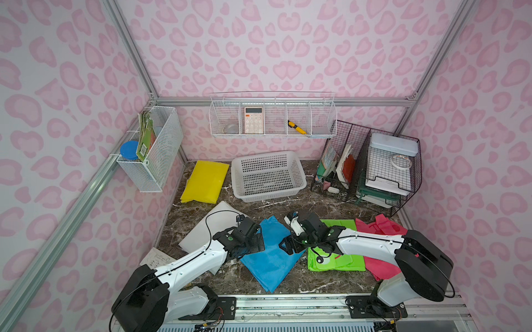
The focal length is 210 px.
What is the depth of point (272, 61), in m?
0.864
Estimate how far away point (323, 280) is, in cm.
81.0
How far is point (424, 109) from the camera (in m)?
0.938
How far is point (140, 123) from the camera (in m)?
0.701
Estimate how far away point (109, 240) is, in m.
0.717
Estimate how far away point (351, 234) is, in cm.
59.8
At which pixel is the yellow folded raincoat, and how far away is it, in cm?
(205, 182), 112.3 cm
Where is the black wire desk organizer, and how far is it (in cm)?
(381, 171), 89.8 cm
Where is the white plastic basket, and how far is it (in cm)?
(260, 176), 114.7 cm
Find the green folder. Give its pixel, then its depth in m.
(321, 170), 1.120 m
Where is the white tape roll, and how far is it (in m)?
(395, 156), 0.949 m
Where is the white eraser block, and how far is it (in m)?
(331, 189), 1.045 m
